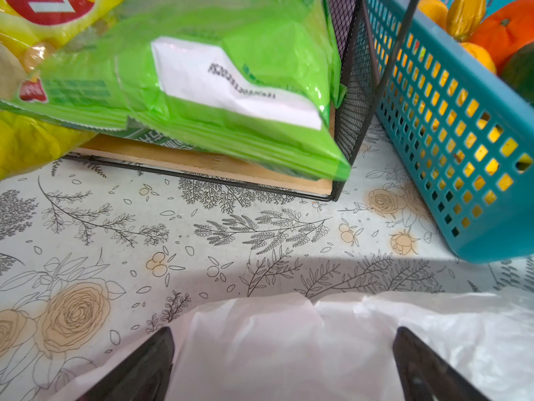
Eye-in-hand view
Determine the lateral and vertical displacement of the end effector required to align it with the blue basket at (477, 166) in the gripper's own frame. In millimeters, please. right: 118; up: 49
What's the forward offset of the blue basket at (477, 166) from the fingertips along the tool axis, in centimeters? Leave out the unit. 6.9
